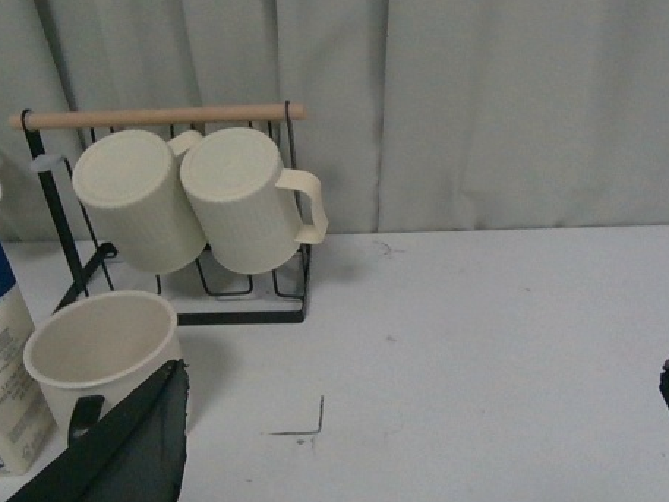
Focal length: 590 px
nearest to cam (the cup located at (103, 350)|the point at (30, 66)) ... the cup located at (103, 350)
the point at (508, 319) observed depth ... 20 inches
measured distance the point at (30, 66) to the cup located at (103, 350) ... 11 inches
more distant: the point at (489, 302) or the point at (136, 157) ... the point at (489, 302)
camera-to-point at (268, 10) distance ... 19 inches
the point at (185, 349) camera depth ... 20 inches
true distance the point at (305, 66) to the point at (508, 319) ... 11 inches
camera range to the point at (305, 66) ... 20 inches
